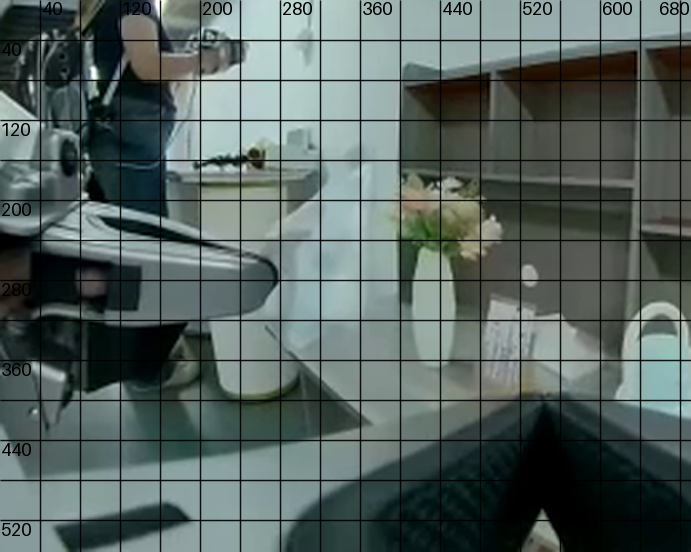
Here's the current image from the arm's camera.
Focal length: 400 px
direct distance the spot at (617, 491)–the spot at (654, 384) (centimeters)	31.7
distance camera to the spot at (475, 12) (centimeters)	84.0
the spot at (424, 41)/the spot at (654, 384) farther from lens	spot at (424, 41)
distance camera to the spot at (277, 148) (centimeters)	149.6
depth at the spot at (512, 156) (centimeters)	72.6
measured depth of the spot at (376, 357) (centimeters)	78.3
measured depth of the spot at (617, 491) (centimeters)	6.4
